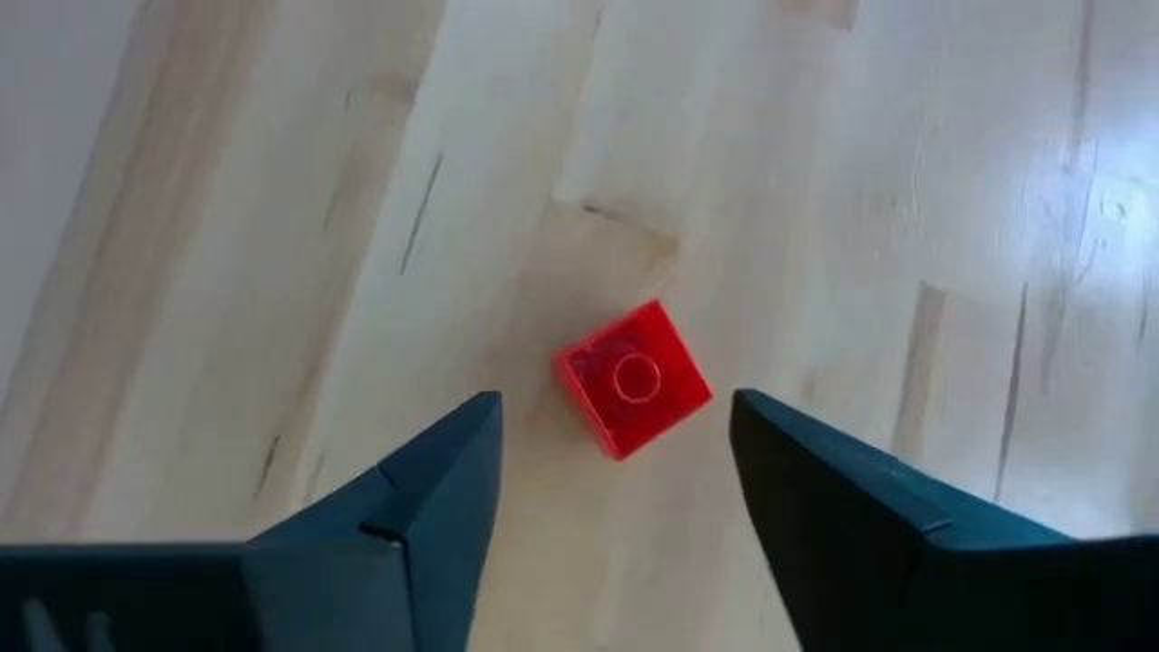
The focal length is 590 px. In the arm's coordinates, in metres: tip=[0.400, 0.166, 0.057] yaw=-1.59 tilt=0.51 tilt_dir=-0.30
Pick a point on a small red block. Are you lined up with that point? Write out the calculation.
Small red block: pixel (634, 379)
Going straight down, the gripper lands at: (591, 416)
Offset right in the picture ≈ 0.011 m
Offset up in the picture ≈ 0.009 m
Picture right, in the arm's axes = (cos(yaw), sin(yaw)) = (cos(-1.59), sin(-1.59)) = (-0.019, -1.000)
Picture up, in the arm's axes = (-sin(yaw), cos(yaw)) = (1.000, -0.019)
Move = offset right × picture right + offset up × picture up = 0.011 × (-0.019, -1.000) + 0.009 × (1.000, -0.019) = (0.009, -0.011) m
Goal = tip + move = (0.400, 0.166) + (0.009, -0.011) = (0.409, 0.155) m
Distance to move = √(0.009² + (-0.011)²) = 0.014 m
Lined up (within 0.02 m)? 0.014 < 0.02, so yes
